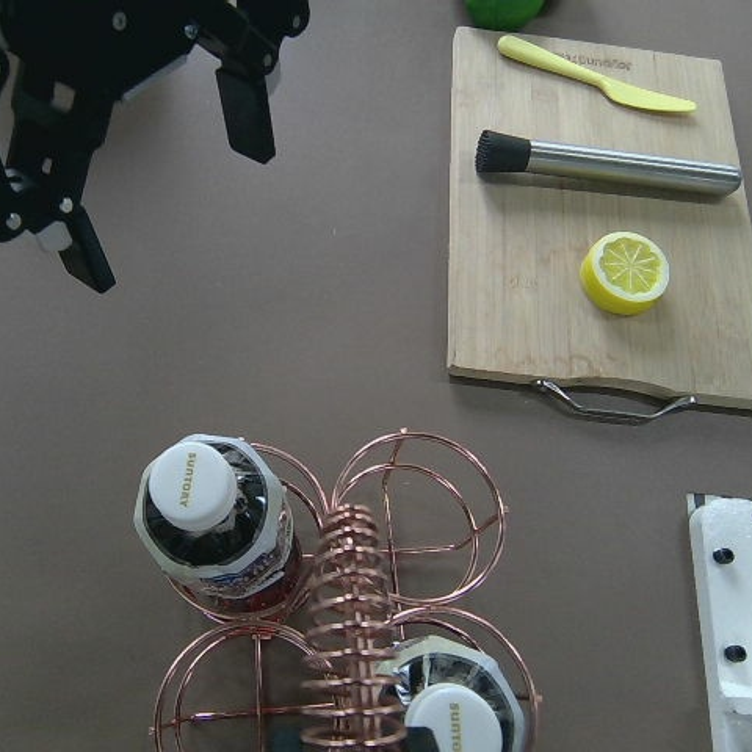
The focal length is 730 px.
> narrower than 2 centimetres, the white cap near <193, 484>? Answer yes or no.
No.
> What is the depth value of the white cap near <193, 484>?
292 millimetres.
